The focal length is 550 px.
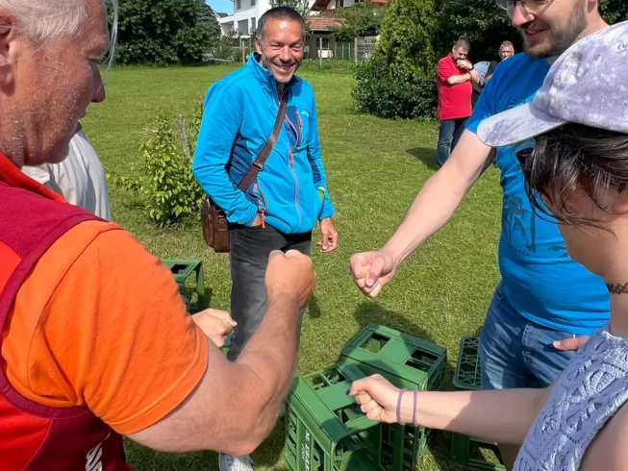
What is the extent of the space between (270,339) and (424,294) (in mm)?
3939

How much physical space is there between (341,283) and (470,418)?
12.1 ft

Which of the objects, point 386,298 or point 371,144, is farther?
point 371,144

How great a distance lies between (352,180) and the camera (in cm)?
842

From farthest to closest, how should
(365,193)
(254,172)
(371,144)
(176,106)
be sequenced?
(176,106) > (371,144) > (365,193) > (254,172)

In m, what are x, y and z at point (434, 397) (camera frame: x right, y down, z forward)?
(0.35, 0.47, 1.60)

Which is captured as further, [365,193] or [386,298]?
[365,193]

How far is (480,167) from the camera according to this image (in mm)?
2207

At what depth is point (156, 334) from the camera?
918mm

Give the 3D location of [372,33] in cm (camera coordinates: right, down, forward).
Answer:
(381, -1313, 3558)

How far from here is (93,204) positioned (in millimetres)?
2209

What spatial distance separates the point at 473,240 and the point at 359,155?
4300 mm

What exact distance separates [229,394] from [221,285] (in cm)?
421

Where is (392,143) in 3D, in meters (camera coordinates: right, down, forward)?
(1.62, -1.88, 11.22)

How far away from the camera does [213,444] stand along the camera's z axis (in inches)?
41.2

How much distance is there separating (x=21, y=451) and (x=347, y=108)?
15.6 metres

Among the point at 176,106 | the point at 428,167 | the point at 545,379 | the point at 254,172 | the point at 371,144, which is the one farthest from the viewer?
the point at 176,106

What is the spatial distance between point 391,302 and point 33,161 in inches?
157

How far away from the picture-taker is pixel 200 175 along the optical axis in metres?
2.98

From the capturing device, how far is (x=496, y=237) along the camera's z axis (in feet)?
20.3

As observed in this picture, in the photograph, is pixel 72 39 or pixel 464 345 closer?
pixel 72 39

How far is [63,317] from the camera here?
84 cm

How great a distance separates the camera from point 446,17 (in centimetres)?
1334
